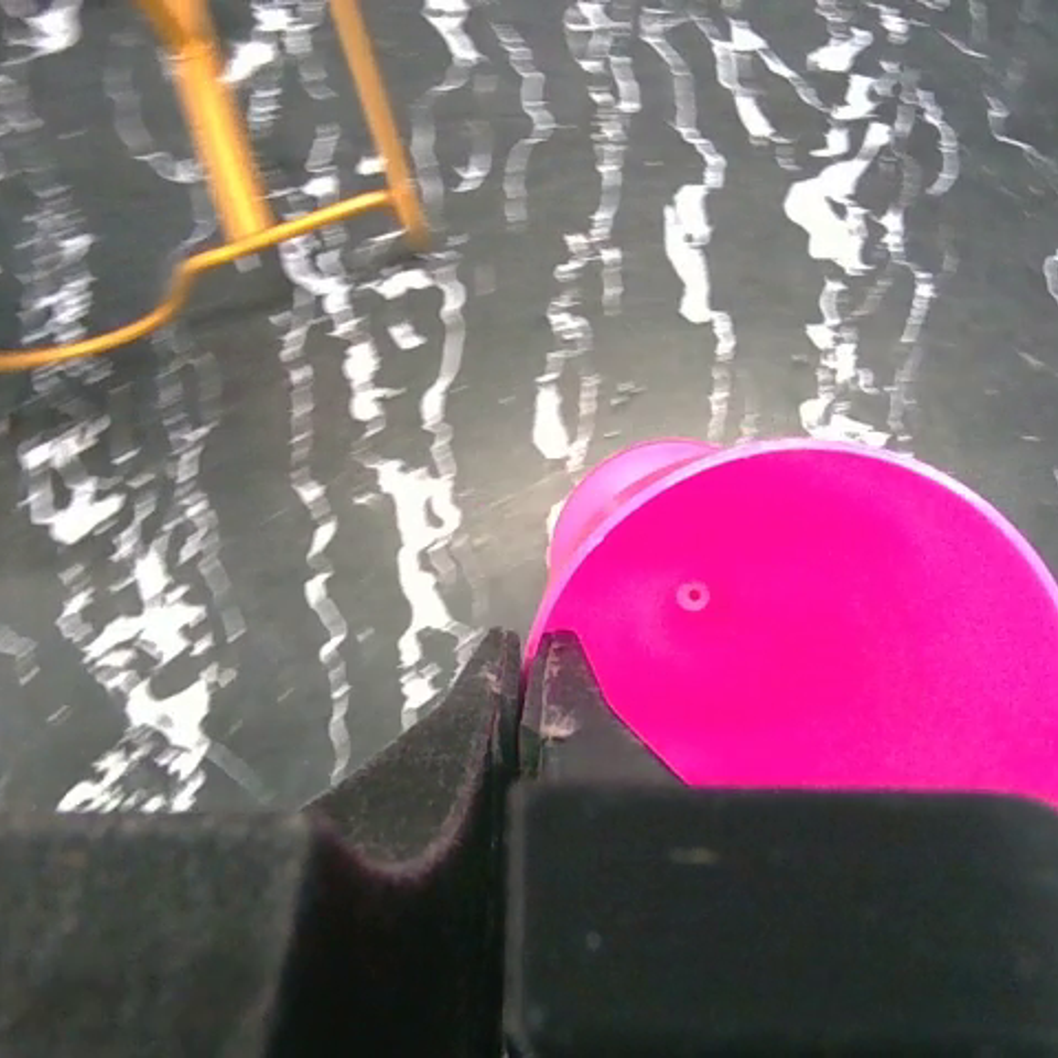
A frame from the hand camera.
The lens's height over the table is 0.352 m.
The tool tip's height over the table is 0.202 m.
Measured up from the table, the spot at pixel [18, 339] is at 0.000 m.
